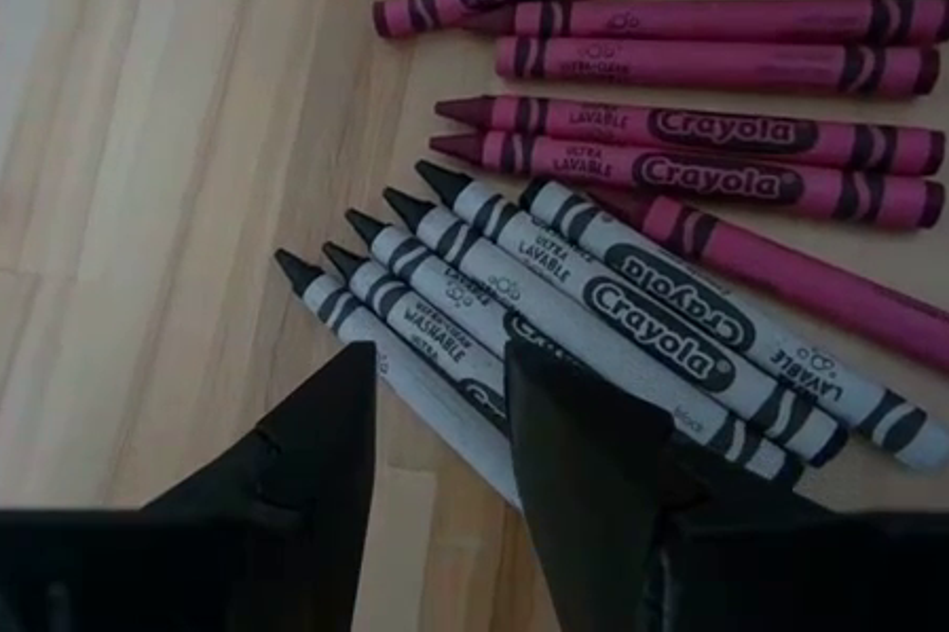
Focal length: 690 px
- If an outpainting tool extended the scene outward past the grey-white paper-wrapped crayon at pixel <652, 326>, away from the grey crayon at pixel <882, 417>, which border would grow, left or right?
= left
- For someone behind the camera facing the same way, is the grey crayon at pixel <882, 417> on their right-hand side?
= yes
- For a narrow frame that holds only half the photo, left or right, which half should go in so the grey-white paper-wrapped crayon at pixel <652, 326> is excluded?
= left
